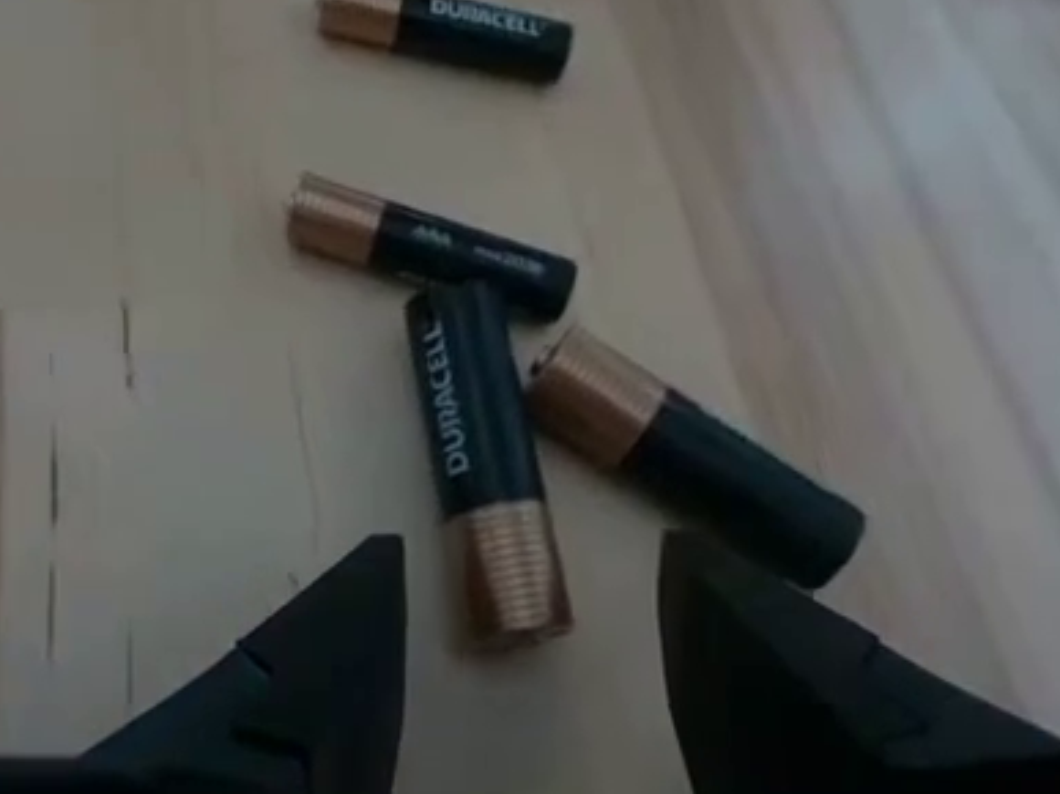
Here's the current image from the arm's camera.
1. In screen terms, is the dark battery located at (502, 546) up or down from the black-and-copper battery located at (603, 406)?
down
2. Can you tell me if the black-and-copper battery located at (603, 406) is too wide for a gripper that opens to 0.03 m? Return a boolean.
false
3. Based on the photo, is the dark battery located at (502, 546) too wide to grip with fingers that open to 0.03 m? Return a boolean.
false
